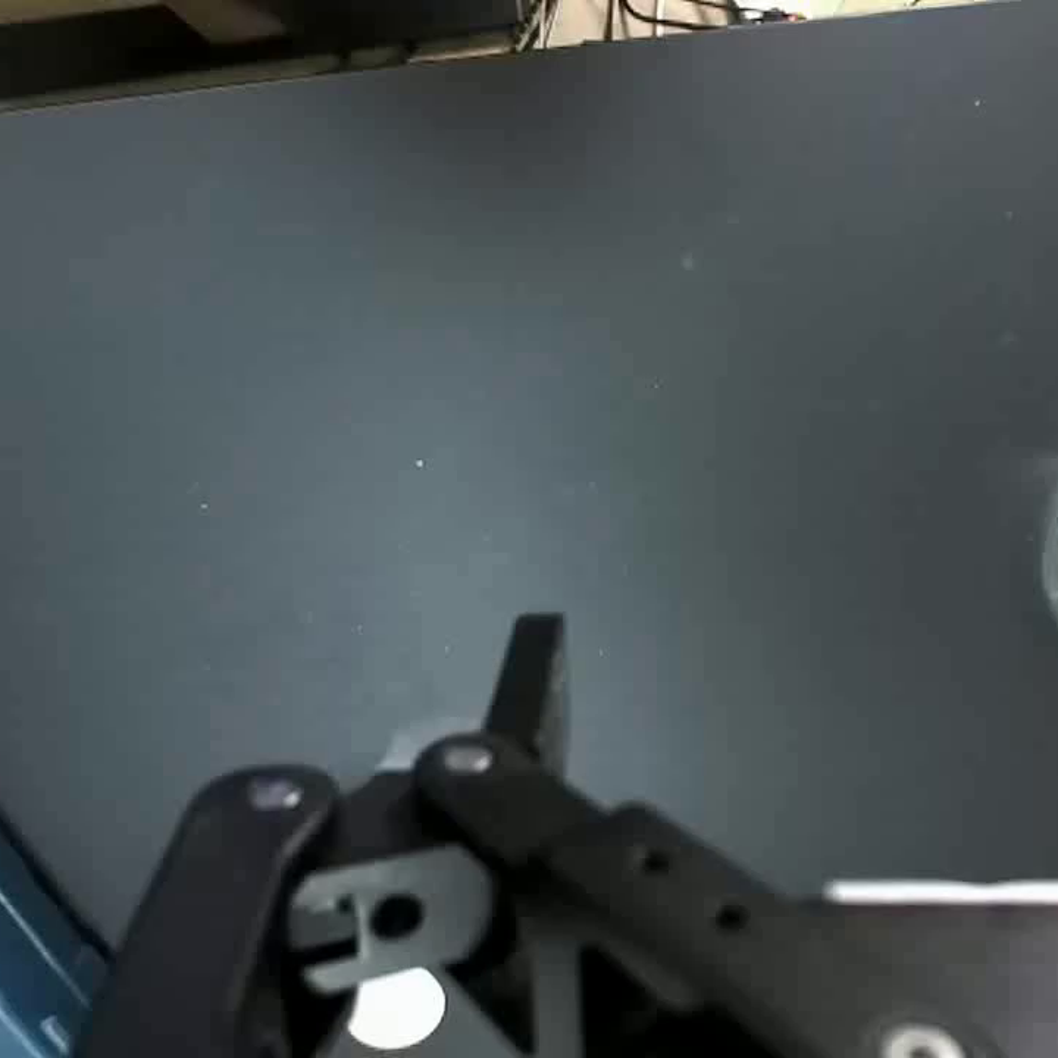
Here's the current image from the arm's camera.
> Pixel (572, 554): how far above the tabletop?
0 centimeters.
